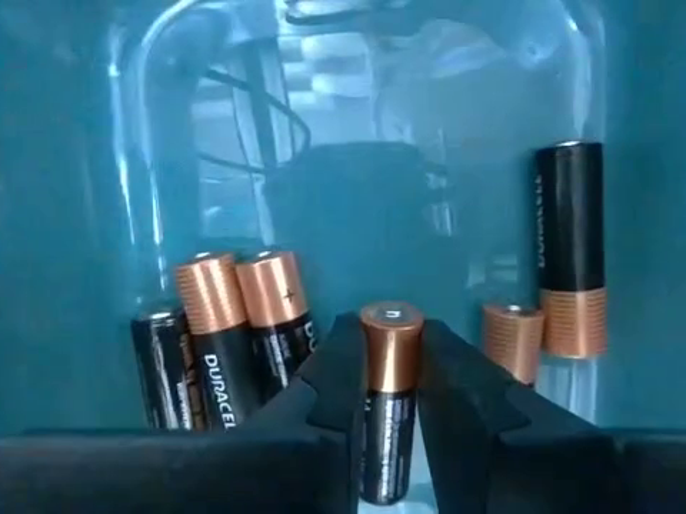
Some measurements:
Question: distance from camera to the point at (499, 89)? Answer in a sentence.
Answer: From the viewpoint of this photo, the point at (499, 89) is 9.9 cm away.

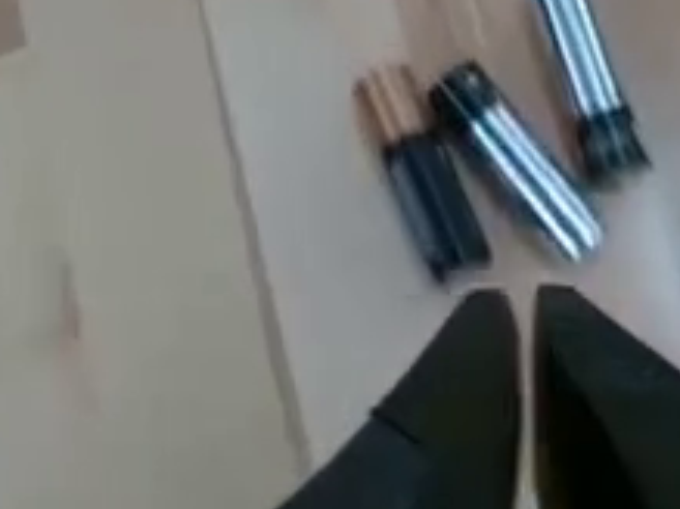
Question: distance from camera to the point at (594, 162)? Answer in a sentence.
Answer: From the viewpoint of this photo, the point at (594, 162) is 21.5 cm away.

